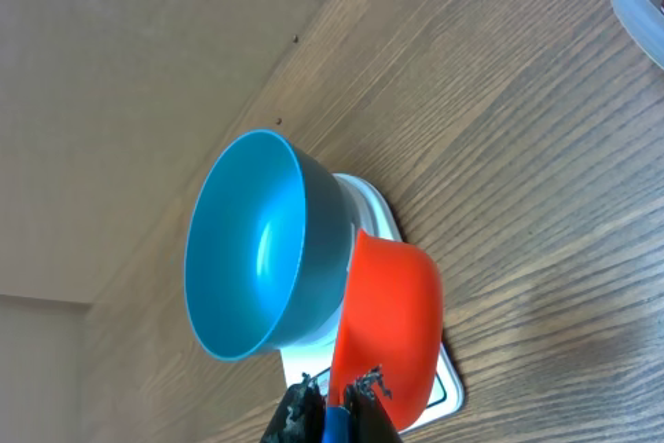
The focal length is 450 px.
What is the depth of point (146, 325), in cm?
70.3
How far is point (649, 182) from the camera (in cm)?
23.1
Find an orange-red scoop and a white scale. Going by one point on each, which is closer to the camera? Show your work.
Orange-red scoop: pixel (393, 300), depth ≈ 12.3 cm
White scale: pixel (308, 355), depth ≈ 36.9 cm
Compare the depths: 12.3 < 36.9
Closer: orange-red scoop
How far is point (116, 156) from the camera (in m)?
0.599
